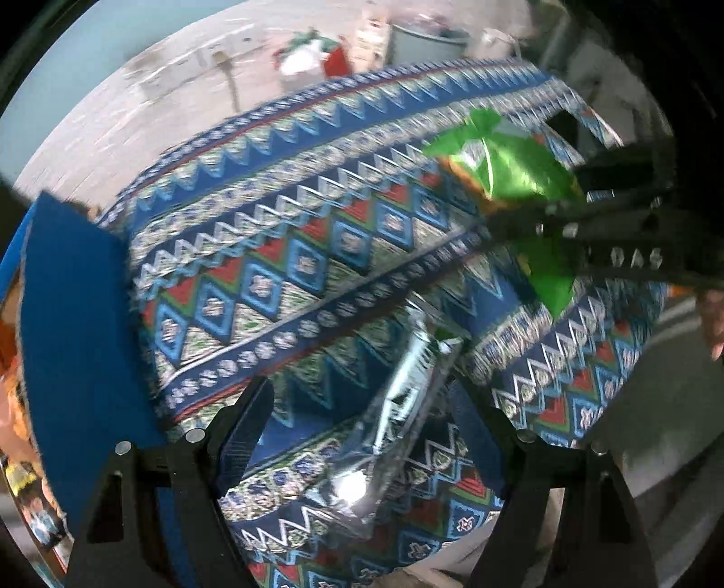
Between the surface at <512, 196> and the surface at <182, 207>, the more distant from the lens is the surface at <182, 207>.
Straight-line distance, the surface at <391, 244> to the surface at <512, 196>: 9.9 cm.
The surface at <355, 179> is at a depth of 21.0 cm.
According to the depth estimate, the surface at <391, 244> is 19.7 cm from the camera.
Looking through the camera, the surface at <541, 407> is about 14.9 cm away.
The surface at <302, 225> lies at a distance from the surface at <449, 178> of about 13.3 cm.
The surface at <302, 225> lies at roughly 19.5 cm from the camera.
